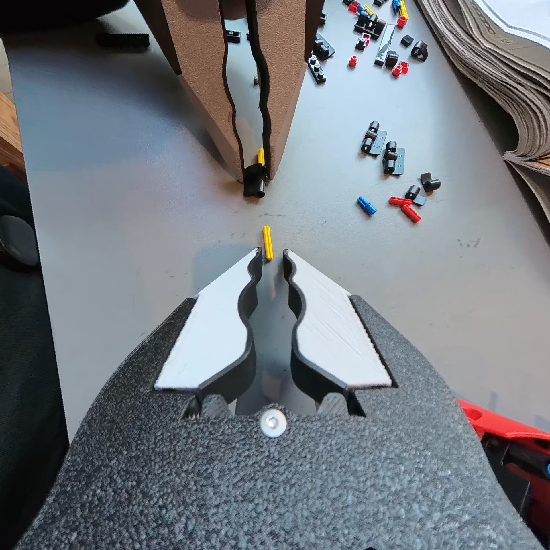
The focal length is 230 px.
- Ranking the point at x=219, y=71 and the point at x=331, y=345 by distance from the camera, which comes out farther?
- the point at x=219, y=71
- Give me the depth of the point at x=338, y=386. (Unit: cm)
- 6 cm
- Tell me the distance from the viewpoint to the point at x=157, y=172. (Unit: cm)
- 16 cm
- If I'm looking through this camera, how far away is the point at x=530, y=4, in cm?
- 17 cm
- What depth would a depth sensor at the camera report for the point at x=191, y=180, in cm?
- 16 cm
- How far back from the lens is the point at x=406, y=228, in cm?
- 17 cm
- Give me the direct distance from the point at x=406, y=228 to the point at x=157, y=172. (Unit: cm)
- 18 cm
